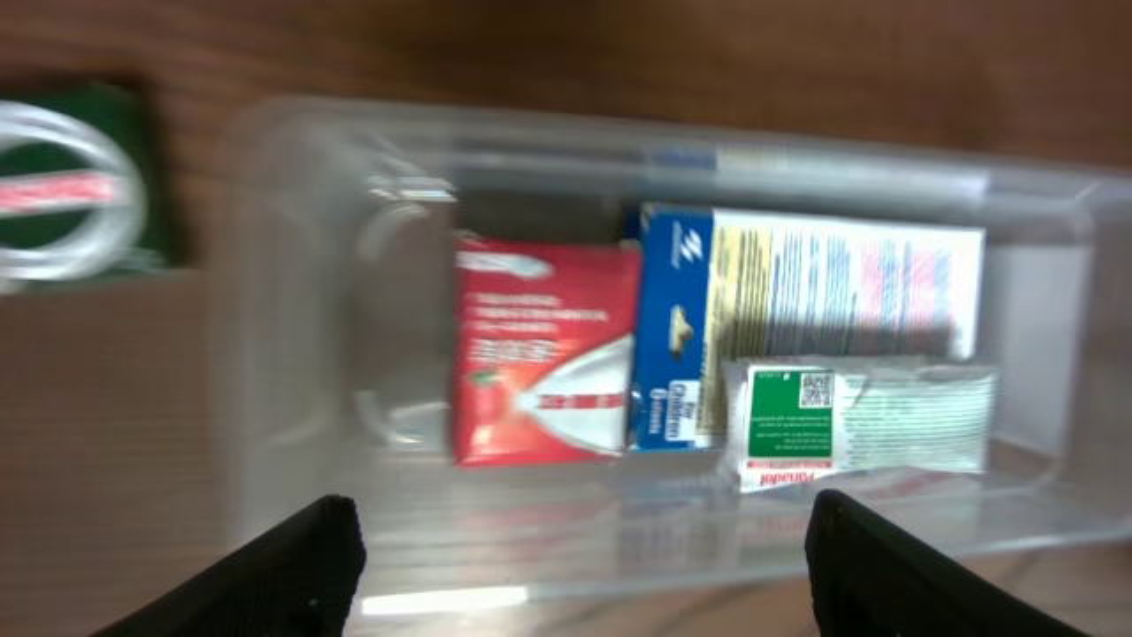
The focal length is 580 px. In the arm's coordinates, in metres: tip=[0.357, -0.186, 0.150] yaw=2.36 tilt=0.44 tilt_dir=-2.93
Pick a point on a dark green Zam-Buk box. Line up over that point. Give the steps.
Dark green Zam-Buk box: pixel (84, 204)
Where the gripper would land: (485, 383)
Offset right in the picture: about -0.131 m
Offset up in the picture: about 0.063 m
Picture right, in the arm's axes = (cos(yaw), sin(yaw)) = (cos(2.36), sin(2.36)) = (-0.710, 0.704)
Picture up, in the arm's axes = (-sin(yaw), cos(yaw)) = (-0.704, -0.710)
Move = offset right * picture right + offset up * picture up = -0.131 * (-0.710, 0.704) + 0.063 * (-0.704, -0.710) = (0.049, -0.137) m
Goal = tip + move = (0.357, -0.186) + (0.049, -0.137) = (0.406, -0.323) m
Distance to move = sqrt(0.049^2 + (-0.137)^2) = 0.145 m
Lined up already (within 0.02 m)? 0.145 >= 0.02, so no
